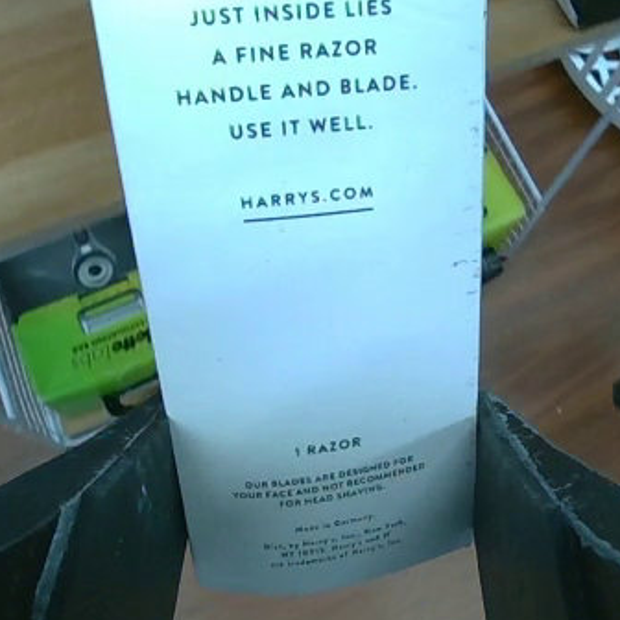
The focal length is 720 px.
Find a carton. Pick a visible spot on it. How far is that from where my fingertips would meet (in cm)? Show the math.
Where the fingertips would meet: pixel (333, 401), depth ~ 14.8 cm
Carton: pixel (309, 166), depth ~ 10.4 cm
Ahead = object depth - fingertip depth = 10.4 - 14.8 = -4.4 cm
Right of the fingertips ~ -0.1 cm
Down from the fingertips ~ -4.1 cm
Distance = sqrt(ahead**2 + right**2 + down**2) = sqrt((-4.4)**2 + (-0.1)**2 + (-4.1)**2) = 6.0 cm
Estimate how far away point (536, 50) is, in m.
0.226
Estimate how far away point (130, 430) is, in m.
0.113
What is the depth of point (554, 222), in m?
0.492
